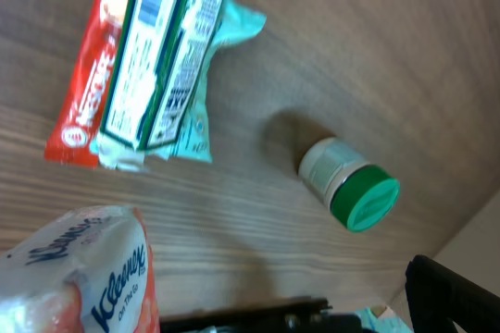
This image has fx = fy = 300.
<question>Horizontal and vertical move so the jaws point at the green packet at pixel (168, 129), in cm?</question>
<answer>4.6 cm to the left and 1.7 cm up should do it.</answer>
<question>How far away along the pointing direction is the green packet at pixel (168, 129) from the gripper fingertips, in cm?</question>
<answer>About 8.8 cm.</answer>
